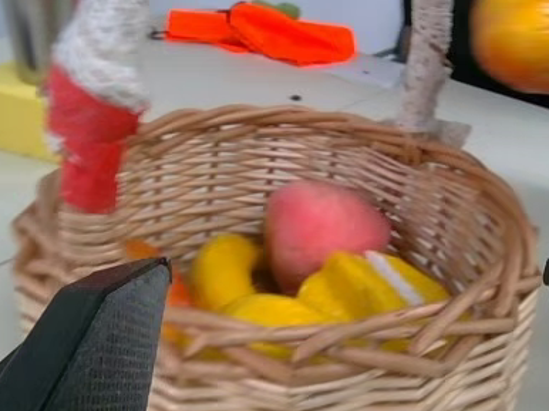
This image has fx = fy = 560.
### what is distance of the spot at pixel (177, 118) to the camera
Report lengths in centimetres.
29.0 cm

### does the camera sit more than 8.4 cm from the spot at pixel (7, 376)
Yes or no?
no

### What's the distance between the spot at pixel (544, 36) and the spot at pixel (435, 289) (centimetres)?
11.0 cm

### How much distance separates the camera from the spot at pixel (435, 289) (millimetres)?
240 mm

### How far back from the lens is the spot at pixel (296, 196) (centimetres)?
27.6 cm

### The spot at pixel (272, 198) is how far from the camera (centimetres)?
28.4 cm

